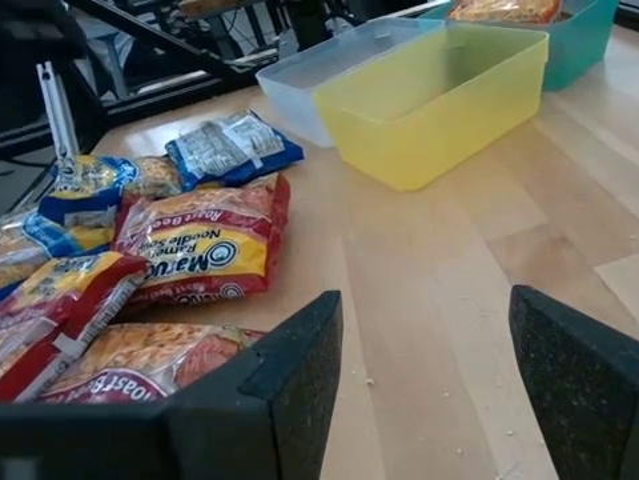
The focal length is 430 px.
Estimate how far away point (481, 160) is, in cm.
36.5
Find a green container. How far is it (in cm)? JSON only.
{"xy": [581, 32], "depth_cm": 41.3}
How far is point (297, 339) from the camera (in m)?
0.077
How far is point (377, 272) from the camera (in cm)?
29.0
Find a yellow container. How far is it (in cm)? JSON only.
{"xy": [445, 114], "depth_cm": 32.7}
